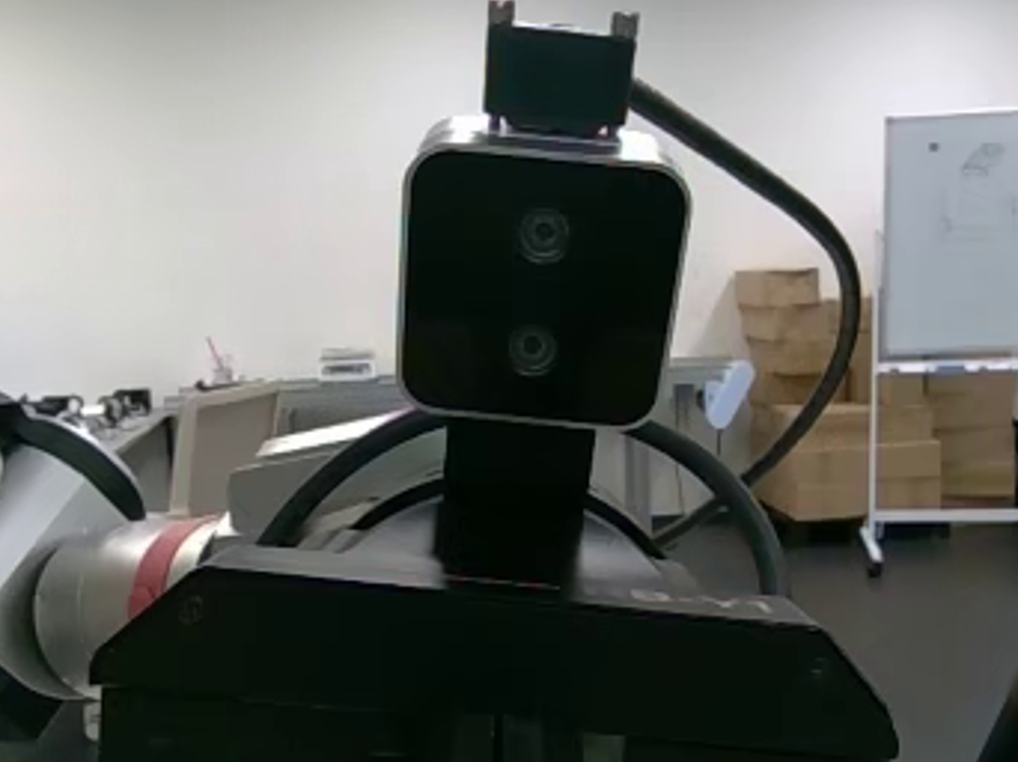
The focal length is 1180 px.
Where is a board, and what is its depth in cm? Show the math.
Pixel: (974, 233)
Opposite edges: (995, 112), (1000, 356)
Size in pixels = sqrt((1000 - 995)^2 + (356 - 112)^2) = 244 px
True size ≈ 92.7 cm
Depth = focal length * true size / size in pixels = 1180 * 92.7 / 244 = 448.3 cm
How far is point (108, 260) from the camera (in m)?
5.02
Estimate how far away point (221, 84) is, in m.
4.97
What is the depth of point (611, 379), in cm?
18.3
